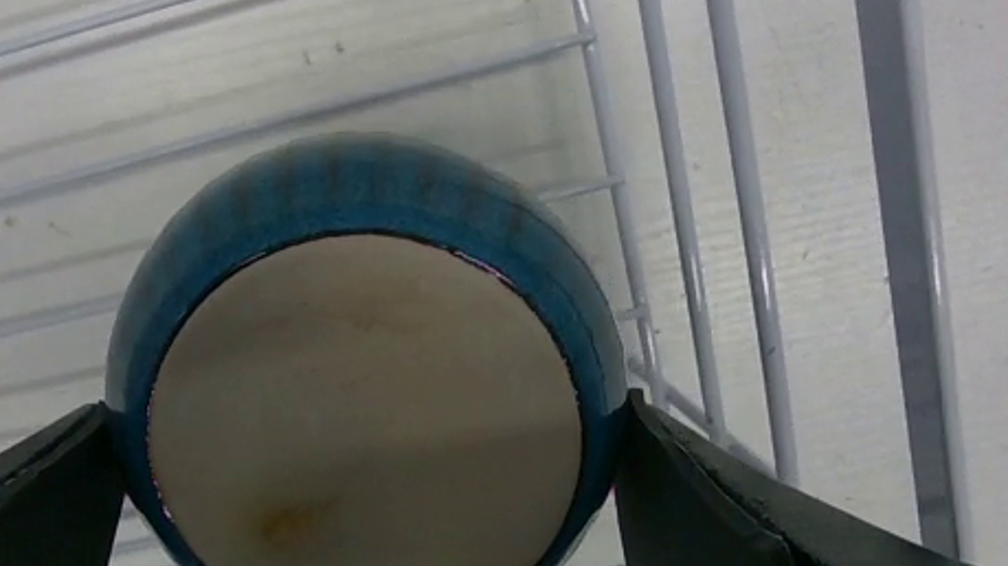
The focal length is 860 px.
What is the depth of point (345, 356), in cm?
11.5
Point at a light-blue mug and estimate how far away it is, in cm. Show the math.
Pixel: (365, 385)
Opposite edges: (117, 442), (618, 338)
Apparent size = √((618 - 117)² + (442 - 338)²) = 512 px
Physical size ≈ 7.4 cm
Depth = focal length × physical size / apparent size = 860 × 7.4 / 512 = 12.4 cm
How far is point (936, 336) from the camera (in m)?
0.215
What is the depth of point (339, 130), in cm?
20.8
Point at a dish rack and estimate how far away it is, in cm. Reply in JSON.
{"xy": [209, 44], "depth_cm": 20.3}
